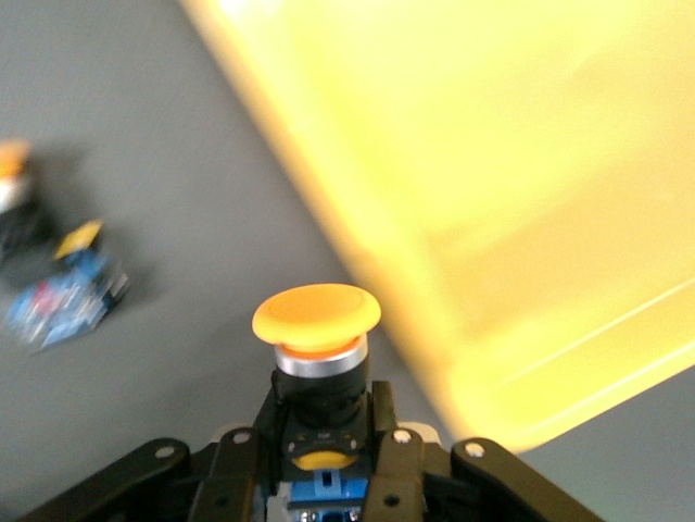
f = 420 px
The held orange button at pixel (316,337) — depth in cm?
11.6cm
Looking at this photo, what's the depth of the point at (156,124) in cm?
18.1cm
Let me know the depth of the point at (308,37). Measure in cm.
17.3cm
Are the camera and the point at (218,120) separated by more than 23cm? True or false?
false
